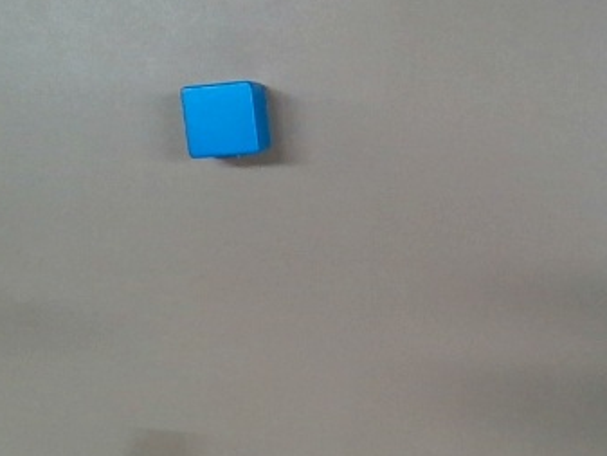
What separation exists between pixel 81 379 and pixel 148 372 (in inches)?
2.25

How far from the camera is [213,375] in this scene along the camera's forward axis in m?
0.570

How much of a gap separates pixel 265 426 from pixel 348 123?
10.02 inches

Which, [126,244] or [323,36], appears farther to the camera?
[126,244]

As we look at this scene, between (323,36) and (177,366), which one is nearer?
(323,36)

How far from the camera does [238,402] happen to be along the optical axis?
572 millimetres

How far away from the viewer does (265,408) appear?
570mm

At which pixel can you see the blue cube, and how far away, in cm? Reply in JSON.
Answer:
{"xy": [226, 119], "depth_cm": 48.3}

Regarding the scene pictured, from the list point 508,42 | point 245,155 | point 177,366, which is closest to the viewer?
point 508,42

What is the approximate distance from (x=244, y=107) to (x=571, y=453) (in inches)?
14.76

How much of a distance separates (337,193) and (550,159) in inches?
6.35

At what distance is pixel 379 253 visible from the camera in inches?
21.13

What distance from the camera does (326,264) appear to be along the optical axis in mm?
543

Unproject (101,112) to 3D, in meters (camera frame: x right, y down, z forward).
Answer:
(-0.152, -0.087, 0.545)

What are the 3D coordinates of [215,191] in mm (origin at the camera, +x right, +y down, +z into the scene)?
(-67, -27, 544)

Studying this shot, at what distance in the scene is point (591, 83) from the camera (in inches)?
19.56

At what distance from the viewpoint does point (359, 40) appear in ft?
1.682

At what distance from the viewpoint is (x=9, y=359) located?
58.9 cm
